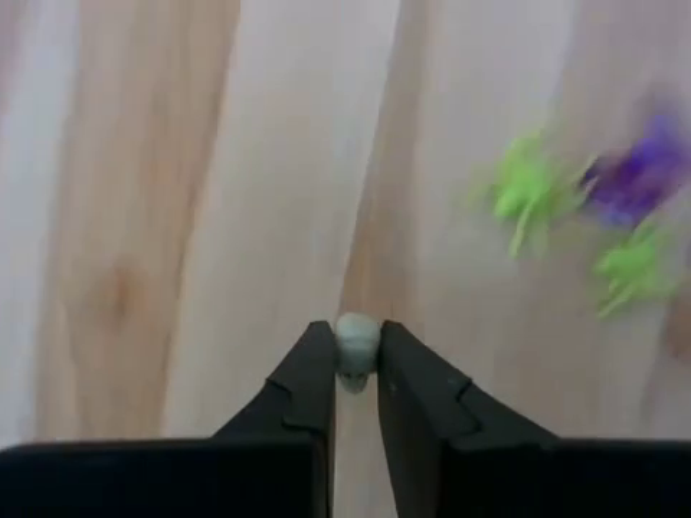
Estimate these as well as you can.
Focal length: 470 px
In the actual world, the spot at pixel (608, 164) is how far from the spot at pixel (22, 366) (centimetres)?
Answer:
17.6
Is the separation between the spot at pixel (668, 246) and the camera under 30 centimetres?
Answer:
Yes.
The spot at pixel (22, 366) is how far from the camera (centimetres)?
Answer:
13.0
Camera-to-spot at pixel (269, 194) range (centimetres)?
Answer:
12.9
Estimate how far from the lens the spot at pixel (608, 164) is. I need it in centimetres.
Answer:
13.2
Checking: how far is the spot at pixel (220, 199) from the spot at pixel (331, 243) (centimetres)?
Answer:
3.3
